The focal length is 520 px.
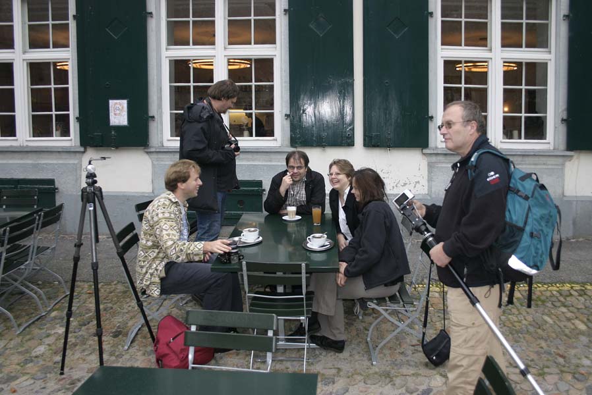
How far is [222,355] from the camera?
11.8ft

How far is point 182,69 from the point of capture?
6.98m

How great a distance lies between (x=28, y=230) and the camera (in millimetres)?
4016

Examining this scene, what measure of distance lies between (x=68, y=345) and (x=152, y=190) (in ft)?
11.0

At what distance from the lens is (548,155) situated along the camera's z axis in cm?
662

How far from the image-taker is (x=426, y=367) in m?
3.43

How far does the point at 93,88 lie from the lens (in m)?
6.74

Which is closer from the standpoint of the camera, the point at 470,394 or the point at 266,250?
the point at 470,394

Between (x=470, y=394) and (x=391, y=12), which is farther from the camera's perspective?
(x=391, y=12)

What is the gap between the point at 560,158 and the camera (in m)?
6.68

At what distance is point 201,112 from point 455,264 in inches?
104

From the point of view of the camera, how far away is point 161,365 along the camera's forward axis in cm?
335

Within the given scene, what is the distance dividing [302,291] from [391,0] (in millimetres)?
4560

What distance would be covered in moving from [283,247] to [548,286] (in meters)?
2.85

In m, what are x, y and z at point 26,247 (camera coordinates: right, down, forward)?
(-2.35, 0.43, 4.54)

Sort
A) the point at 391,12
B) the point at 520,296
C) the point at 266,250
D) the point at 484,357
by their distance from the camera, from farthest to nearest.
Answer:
the point at 391,12 → the point at 520,296 → the point at 266,250 → the point at 484,357

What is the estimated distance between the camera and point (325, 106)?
659 cm

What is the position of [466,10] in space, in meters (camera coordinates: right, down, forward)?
(2.23, -2.46, 6.81)

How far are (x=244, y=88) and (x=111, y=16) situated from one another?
1914 mm

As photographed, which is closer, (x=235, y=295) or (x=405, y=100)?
(x=235, y=295)

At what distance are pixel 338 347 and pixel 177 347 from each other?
1095mm

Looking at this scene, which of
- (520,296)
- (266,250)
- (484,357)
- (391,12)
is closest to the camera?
(484,357)

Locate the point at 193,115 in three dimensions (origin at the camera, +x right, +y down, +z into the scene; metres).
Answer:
(-0.88, -0.70, 4.45)
